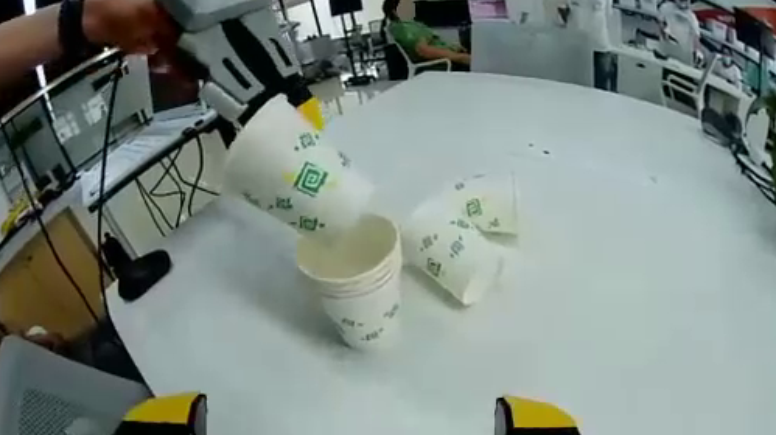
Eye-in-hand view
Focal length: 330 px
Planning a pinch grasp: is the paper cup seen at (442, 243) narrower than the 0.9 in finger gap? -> Nope.
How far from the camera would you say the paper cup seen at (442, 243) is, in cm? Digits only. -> 27.1
